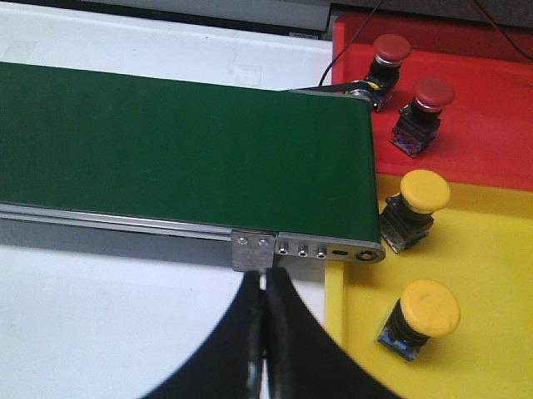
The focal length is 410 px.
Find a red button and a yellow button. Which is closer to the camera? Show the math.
Red button: pixel (393, 49), depth ≈ 41.4 cm
Yellow button: pixel (430, 307), depth ≈ 26.5 cm
Depths: 26.5 < 41.4
Answer: yellow button
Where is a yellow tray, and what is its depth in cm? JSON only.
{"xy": [476, 251], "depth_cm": 37.2}
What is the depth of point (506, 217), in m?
0.39
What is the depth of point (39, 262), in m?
0.35
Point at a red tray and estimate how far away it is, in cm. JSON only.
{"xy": [481, 145], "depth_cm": 44.5}
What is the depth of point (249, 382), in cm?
6.5
